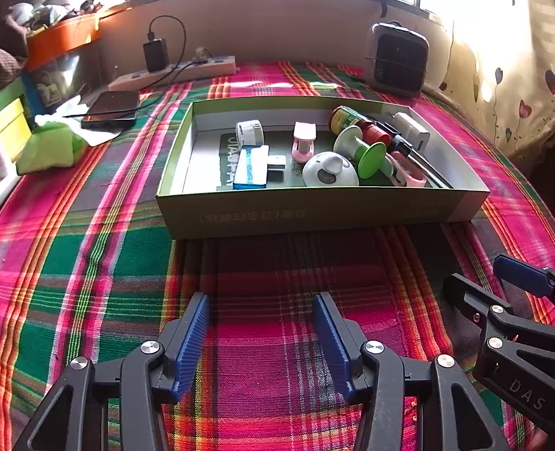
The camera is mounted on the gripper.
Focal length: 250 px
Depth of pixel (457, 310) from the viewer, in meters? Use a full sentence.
Pixel (457, 310) sits 0.121 meters from the camera.
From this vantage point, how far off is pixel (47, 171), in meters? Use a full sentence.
Pixel (47, 171) lies at roughly 0.204 meters from the camera.
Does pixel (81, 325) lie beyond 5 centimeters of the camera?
Yes
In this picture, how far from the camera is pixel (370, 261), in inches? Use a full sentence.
The distance from the camera to pixel (370, 261) is 5.7 inches.
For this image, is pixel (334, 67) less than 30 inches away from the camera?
Yes
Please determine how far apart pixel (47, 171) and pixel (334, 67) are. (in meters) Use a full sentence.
A string stretched from pixel (47, 171) to pixel (334, 67) would measure 0.564 meters.
